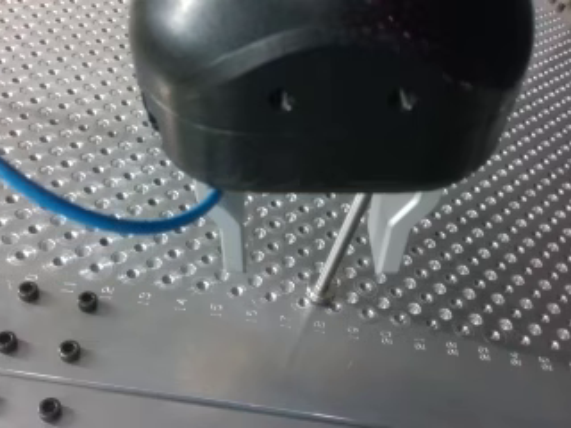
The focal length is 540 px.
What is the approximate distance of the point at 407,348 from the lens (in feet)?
1.032

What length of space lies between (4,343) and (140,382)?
0.222 ft

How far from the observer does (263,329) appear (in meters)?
0.301

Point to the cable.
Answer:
[0,168]

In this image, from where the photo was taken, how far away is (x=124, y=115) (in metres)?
0.405

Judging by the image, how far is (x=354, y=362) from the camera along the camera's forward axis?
0.981 ft

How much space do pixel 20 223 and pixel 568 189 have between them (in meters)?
0.426

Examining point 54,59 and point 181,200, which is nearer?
point 181,200

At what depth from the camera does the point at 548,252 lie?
0.406m

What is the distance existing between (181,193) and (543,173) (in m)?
0.318

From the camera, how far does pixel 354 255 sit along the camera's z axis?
358 millimetres

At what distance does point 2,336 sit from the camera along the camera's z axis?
0.258m

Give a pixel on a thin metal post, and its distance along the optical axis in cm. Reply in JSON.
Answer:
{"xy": [338, 255], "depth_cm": 30.1}

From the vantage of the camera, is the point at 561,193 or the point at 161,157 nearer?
the point at 161,157

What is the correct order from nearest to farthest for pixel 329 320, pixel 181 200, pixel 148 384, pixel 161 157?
pixel 148 384 < pixel 329 320 < pixel 181 200 < pixel 161 157

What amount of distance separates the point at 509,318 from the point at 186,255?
20.8 cm

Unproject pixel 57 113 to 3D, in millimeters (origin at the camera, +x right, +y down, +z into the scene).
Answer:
(-164, -73, 389)

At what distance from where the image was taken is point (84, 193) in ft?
1.119

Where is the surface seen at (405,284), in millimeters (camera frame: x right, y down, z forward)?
(78, 46, 354)
